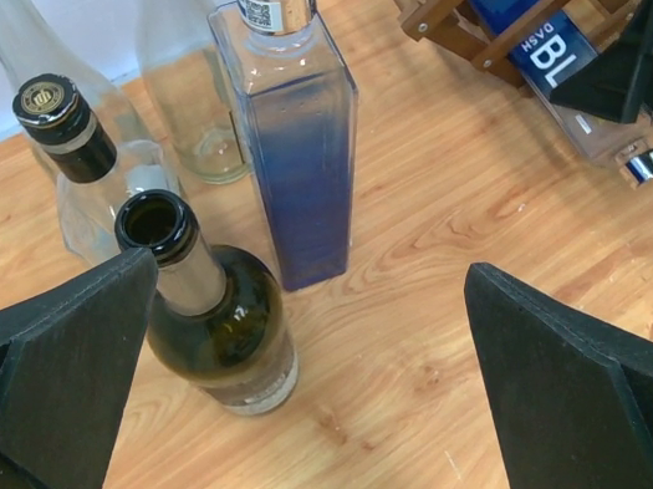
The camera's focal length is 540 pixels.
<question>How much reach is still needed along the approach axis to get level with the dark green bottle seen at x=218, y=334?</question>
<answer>About 3.4 cm, forward only.</answer>
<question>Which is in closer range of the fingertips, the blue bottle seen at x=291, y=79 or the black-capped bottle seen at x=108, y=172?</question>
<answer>The blue bottle is nearest.</answer>
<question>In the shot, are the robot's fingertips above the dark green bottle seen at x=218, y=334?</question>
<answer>Yes.</answer>
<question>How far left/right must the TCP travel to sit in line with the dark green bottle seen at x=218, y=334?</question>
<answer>My estimate is 4.4 cm to the left.</answer>
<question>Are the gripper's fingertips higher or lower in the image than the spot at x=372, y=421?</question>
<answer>The gripper's fingertips are higher in the image.</answer>
